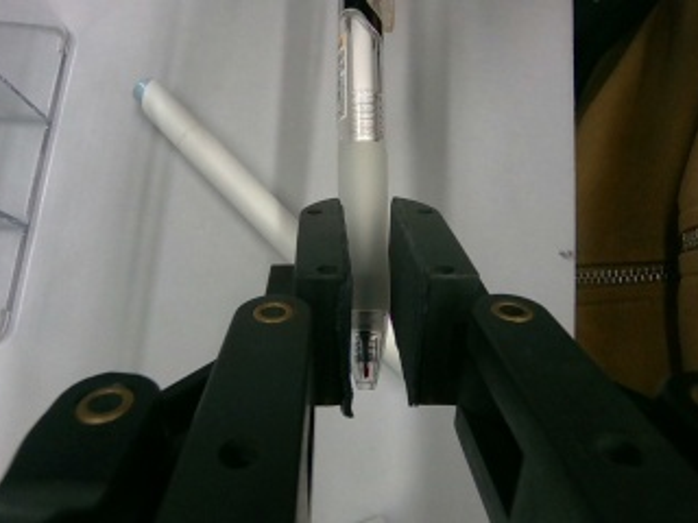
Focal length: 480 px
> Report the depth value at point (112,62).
18.4 centimetres
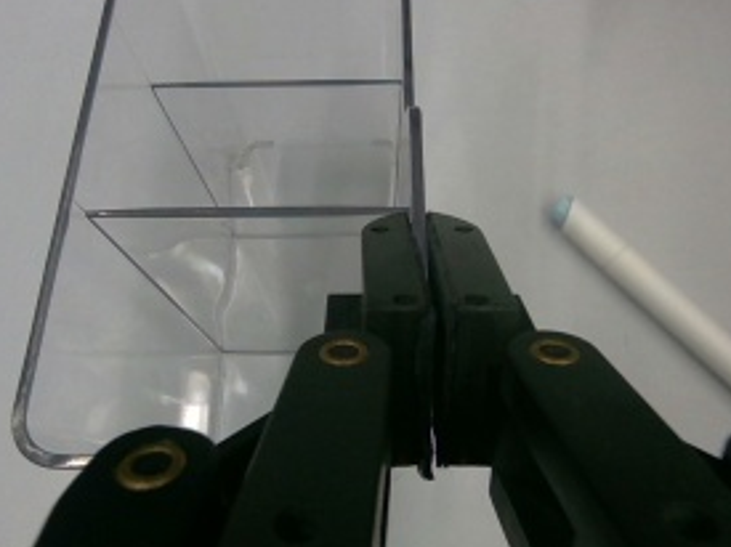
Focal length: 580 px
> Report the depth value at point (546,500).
7.2 centimetres
